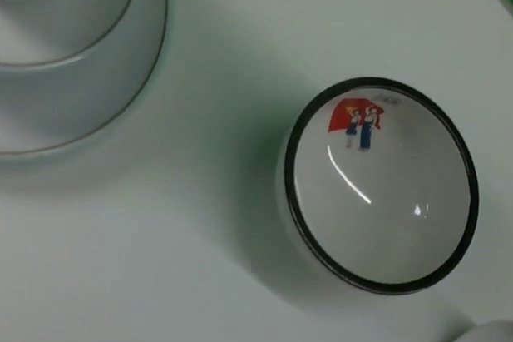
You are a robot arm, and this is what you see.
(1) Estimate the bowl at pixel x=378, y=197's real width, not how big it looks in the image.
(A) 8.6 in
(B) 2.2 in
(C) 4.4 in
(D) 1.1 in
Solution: C
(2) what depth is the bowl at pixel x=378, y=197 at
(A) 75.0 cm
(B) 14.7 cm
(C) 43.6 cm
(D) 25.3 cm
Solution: C
